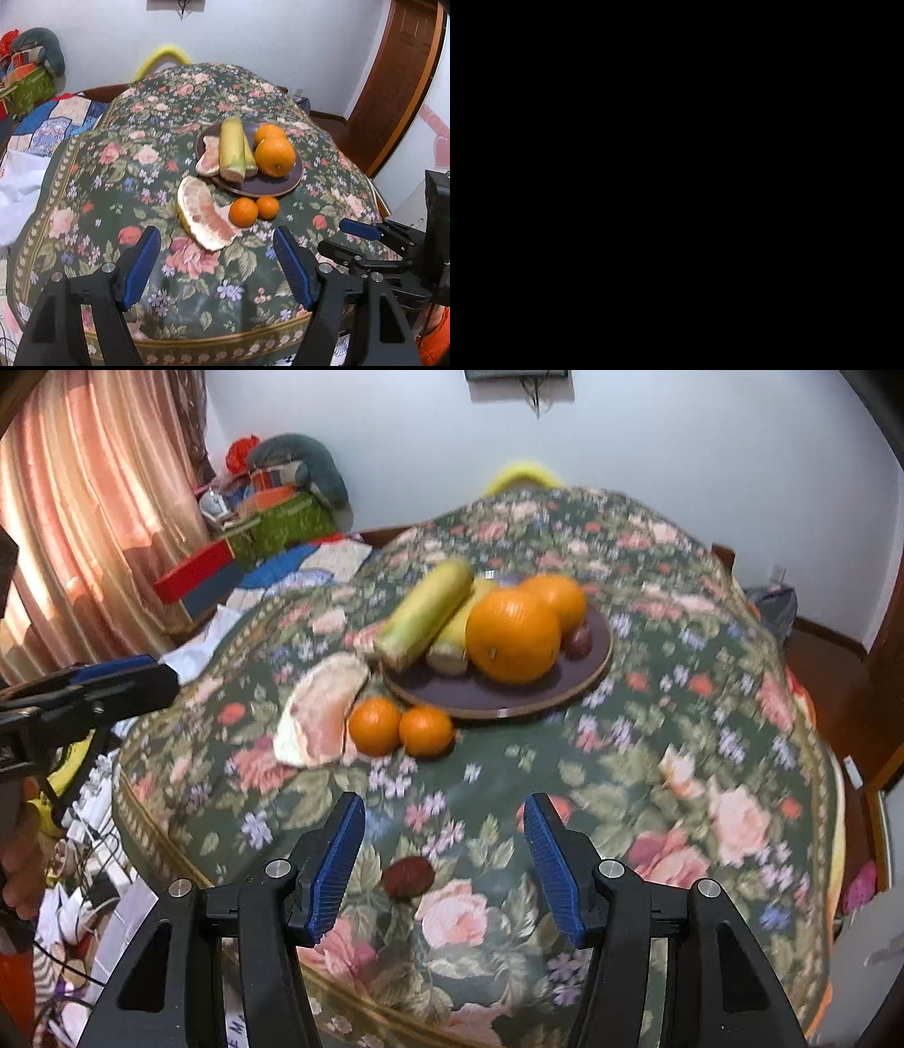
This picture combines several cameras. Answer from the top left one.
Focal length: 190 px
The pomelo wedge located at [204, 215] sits 22.8 centimetres from the camera.
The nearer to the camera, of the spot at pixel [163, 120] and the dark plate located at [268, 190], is the dark plate located at [268, 190].
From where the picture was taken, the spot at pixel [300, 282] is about 7.3 centimetres away.
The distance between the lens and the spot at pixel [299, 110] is 64.3 centimetres.
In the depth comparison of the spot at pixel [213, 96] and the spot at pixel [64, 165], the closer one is the spot at pixel [64, 165].
